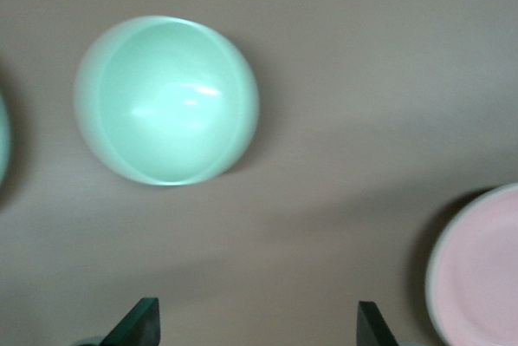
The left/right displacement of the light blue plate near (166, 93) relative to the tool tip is ninety-six millimetres to the left.
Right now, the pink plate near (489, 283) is two hundred ninety-eight millimetres from the gripper tips.
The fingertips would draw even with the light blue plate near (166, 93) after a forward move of one hundred sixty-one millimetres.
